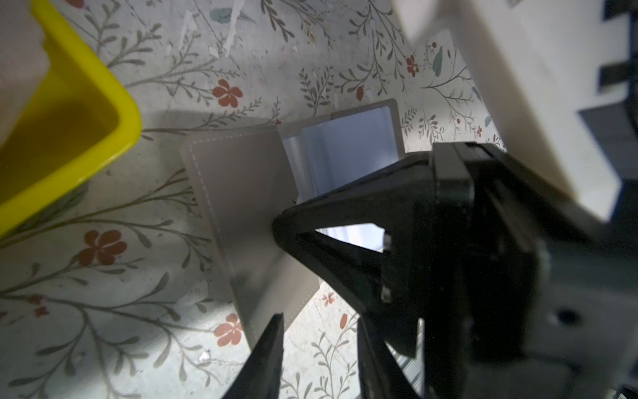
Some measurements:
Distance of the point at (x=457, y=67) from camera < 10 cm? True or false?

False.

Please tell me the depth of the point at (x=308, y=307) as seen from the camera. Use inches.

Its depth is about 6.2 in.

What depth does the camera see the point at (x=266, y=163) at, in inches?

The point at (x=266, y=163) sits about 4.7 in away.

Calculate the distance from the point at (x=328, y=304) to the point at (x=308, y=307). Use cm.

Roughly 1.7 cm.

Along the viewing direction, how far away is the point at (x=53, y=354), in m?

It's 0.089 m away.

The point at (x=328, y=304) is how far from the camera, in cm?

It's 16.8 cm away.

